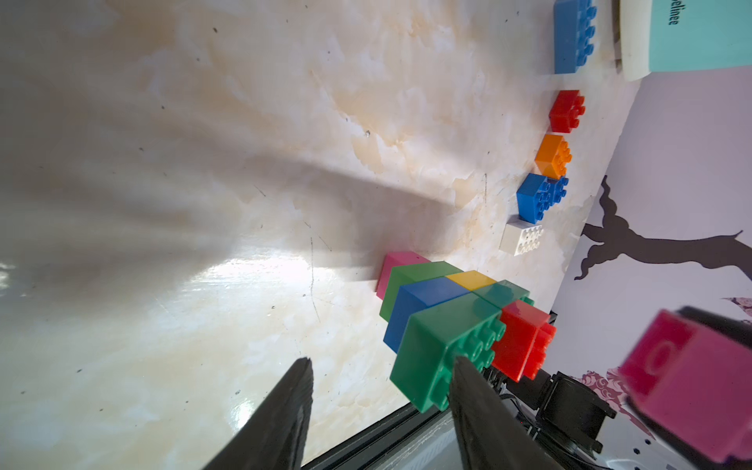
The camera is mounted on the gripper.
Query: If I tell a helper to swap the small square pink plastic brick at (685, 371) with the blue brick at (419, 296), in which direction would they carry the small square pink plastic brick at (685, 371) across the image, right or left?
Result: Left.
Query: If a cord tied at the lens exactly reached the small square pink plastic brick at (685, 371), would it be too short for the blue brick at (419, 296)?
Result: Yes.
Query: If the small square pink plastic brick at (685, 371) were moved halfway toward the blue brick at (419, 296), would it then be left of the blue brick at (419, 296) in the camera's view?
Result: No.
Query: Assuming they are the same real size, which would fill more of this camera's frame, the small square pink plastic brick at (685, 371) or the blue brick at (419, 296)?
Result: The small square pink plastic brick.
